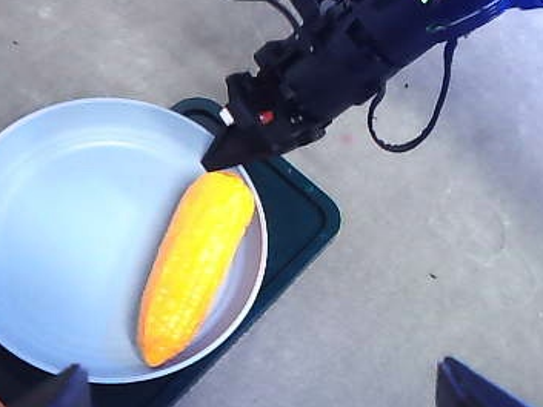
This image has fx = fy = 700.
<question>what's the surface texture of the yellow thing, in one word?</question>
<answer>bumpy</answer>
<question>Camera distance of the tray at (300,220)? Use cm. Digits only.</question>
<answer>53.4</answer>
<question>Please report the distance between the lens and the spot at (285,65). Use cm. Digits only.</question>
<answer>42.8</answer>
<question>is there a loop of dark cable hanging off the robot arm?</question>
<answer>yes, a dark cable loops out from the side of the arm.</answer>
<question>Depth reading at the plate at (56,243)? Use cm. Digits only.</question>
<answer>47.9</answer>
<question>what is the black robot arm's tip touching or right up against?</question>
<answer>its tip is at the end of the yellow corn, by the rim of the dish.</answer>
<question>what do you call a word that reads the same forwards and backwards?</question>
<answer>a palindrome</answer>
